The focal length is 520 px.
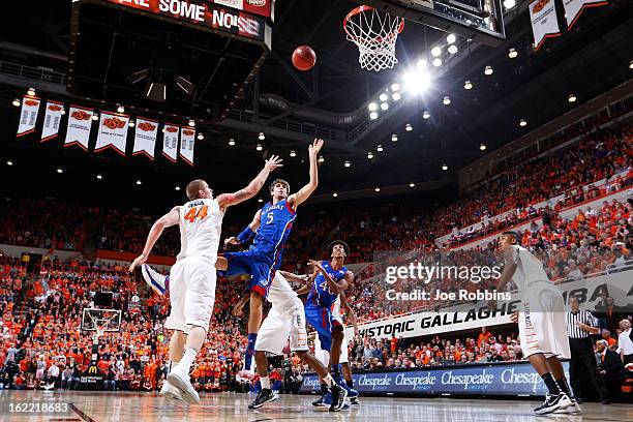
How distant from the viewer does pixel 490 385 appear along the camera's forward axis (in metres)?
10.1

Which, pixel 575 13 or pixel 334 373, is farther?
pixel 575 13

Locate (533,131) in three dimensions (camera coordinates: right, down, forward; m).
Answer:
(10.04, -3.66, 24.11)

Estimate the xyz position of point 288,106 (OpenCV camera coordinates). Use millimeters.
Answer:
(-1287, -4749, 23547)

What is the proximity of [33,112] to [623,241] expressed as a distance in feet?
59.8

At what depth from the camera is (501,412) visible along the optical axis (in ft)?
17.7

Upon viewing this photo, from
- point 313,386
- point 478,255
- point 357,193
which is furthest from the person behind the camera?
point 357,193

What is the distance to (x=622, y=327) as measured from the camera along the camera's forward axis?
29.2 feet

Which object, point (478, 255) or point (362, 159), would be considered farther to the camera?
point (362, 159)

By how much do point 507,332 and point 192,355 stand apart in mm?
12896

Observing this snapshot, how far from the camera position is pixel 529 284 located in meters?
5.71

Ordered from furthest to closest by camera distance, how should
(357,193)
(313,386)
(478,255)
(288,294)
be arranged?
(357,193), (478,255), (313,386), (288,294)

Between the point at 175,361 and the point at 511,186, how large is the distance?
21778 millimetres

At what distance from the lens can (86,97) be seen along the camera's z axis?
7.73 metres

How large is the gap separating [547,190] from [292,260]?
15.1m

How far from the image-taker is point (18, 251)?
88.6ft

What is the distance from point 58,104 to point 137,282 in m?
11.1

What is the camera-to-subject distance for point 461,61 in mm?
17531

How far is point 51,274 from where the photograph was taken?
2453 centimetres

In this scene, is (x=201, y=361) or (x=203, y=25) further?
(x=201, y=361)

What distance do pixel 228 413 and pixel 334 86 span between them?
20.8 meters

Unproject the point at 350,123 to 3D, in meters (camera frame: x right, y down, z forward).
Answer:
(1.52, -3.96, 23.56)

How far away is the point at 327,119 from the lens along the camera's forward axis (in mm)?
23453
